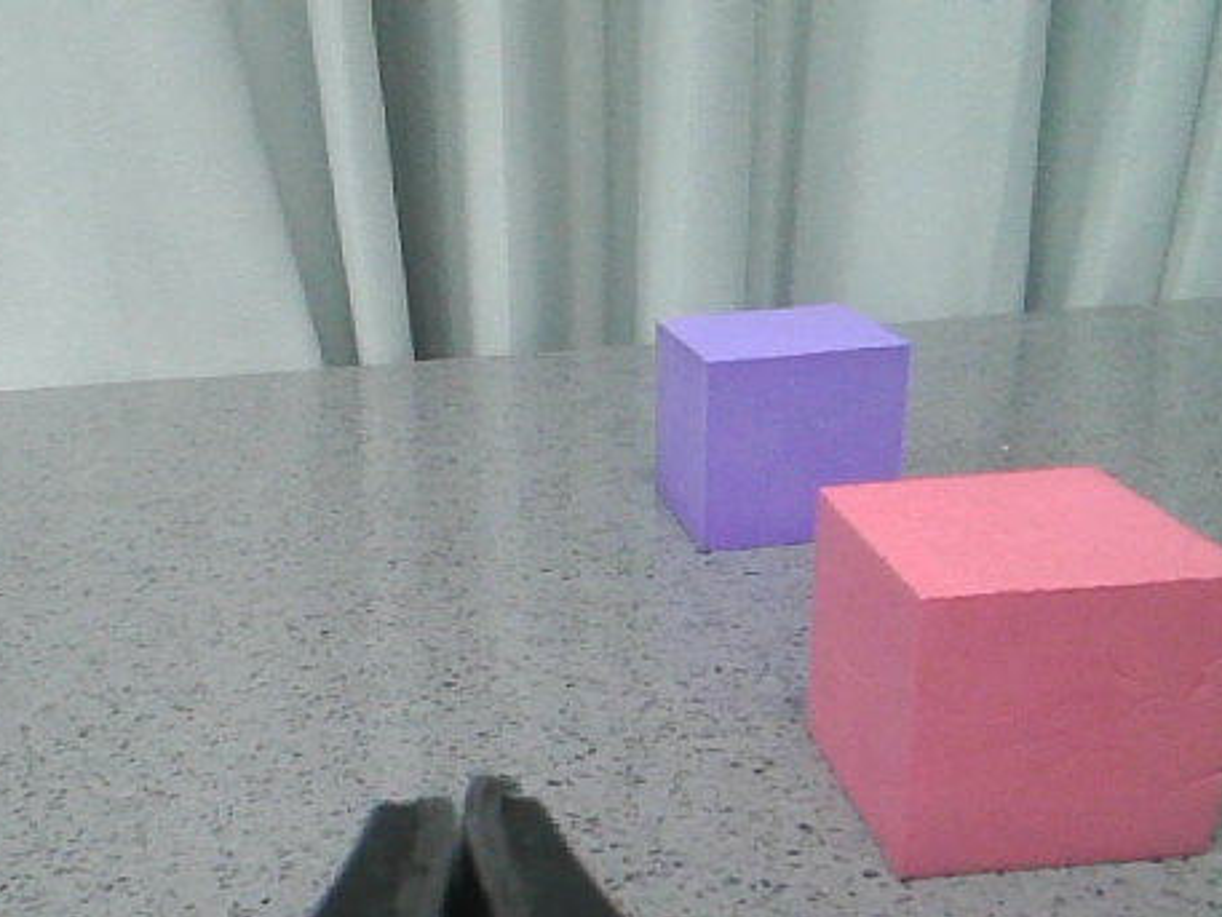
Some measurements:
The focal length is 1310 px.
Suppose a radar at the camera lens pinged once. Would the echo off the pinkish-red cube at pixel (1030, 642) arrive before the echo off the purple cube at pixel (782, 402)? yes
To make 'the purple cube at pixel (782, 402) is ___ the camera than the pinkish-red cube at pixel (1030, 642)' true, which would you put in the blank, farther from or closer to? farther from
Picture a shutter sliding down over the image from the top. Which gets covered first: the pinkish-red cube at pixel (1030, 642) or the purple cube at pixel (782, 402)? the purple cube
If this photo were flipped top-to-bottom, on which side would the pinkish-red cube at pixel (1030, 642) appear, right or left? right
